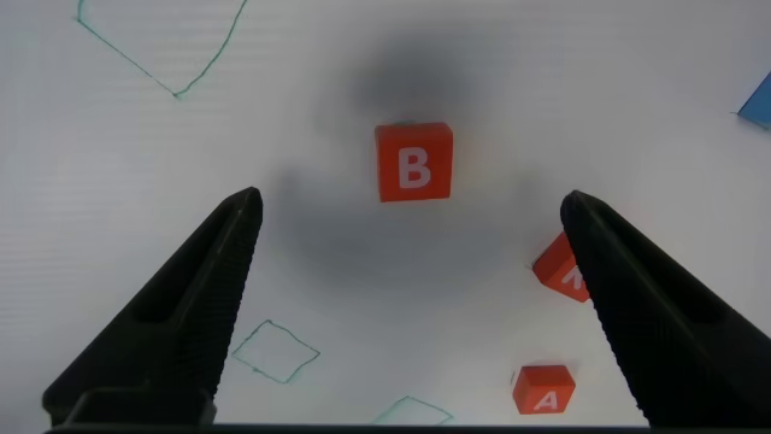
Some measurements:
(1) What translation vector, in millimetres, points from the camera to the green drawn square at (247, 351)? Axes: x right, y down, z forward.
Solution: [-76, 79, 224]
